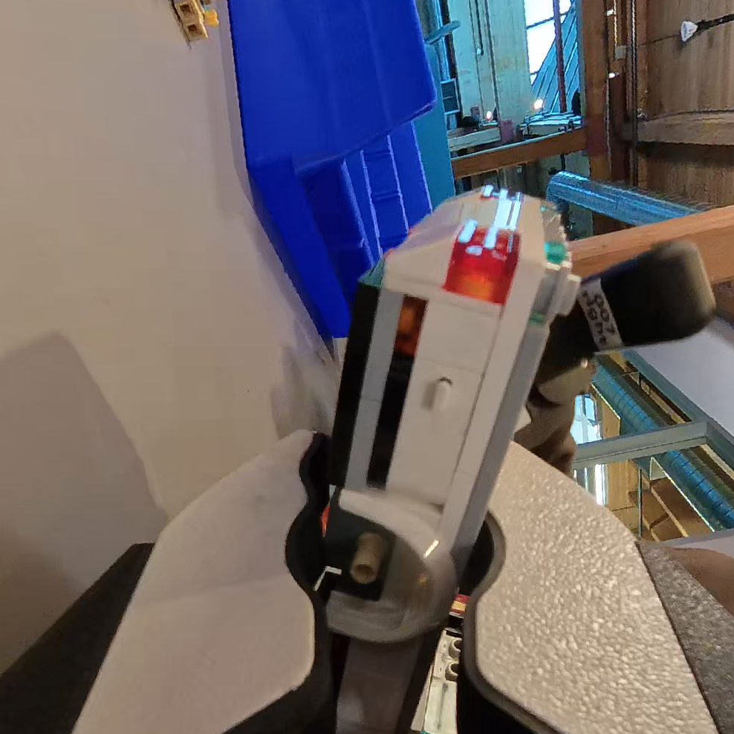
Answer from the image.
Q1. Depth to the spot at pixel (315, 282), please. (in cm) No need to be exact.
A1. 43 cm or so.

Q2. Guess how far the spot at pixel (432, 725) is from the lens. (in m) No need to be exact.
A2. Its depth is about 0.10 m.

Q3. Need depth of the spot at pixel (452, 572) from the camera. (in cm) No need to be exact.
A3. Depth: 9 cm.

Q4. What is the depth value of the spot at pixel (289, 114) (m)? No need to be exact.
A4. That's 0.35 m.

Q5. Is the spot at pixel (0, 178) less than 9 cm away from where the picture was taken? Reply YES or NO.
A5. NO

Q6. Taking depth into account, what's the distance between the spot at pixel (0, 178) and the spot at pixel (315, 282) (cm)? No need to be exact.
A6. Best guess: 31 cm.

